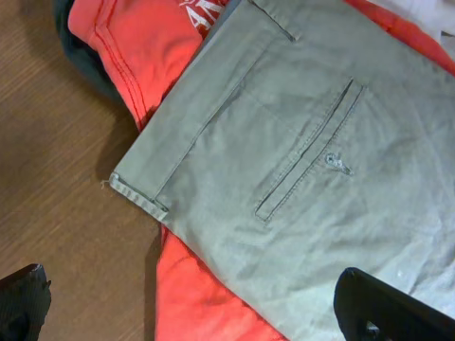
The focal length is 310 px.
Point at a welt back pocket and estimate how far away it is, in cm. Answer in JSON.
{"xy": [294, 173], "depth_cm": 23.7}
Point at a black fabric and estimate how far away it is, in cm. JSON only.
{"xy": [81, 55], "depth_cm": 21.4}
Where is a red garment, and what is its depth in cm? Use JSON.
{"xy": [142, 34], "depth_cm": 21.4}
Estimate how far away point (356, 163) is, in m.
0.24
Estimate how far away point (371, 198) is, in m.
0.24
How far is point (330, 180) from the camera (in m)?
0.24
